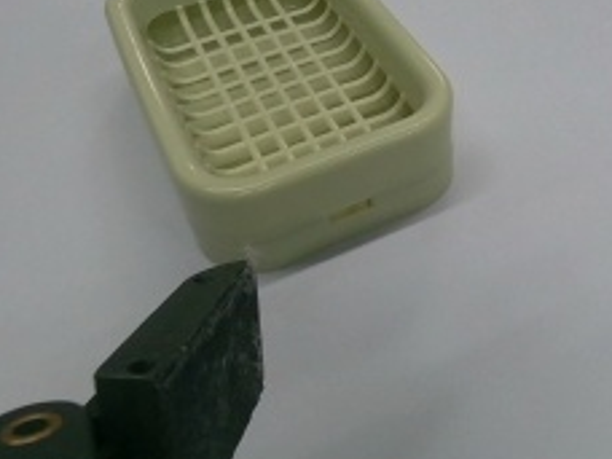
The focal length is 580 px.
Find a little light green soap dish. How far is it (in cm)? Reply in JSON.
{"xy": [293, 89], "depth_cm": 19.8}
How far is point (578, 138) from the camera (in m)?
0.20
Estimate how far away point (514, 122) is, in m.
0.21
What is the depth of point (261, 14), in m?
0.23
